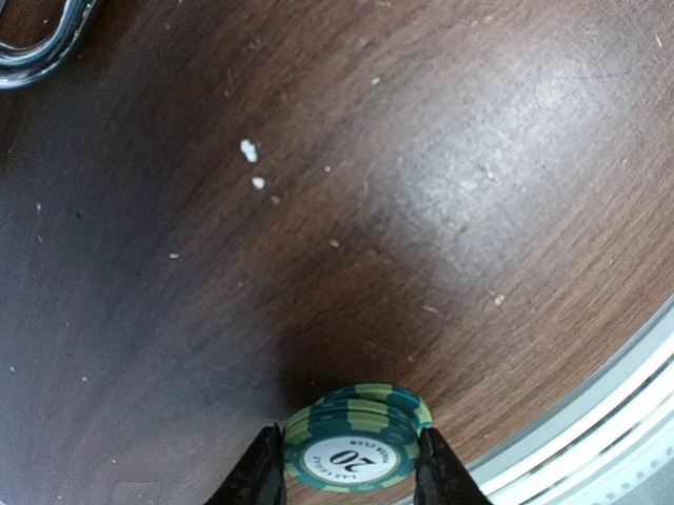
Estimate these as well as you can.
Question: How far is the spot at (x=140, y=348) from the spot at (x=143, y=176) (inches)? Number only.
Answer: 2.0

Question: Give me the depth of the spot at (x=394, y=43). Answer in inches. Number only.
Answer: 2.4

Question: Please tell me the depth of the spot at (x=356, y=67) as seen from the camera. Answer in inches. Number only.
Answer: 2.5

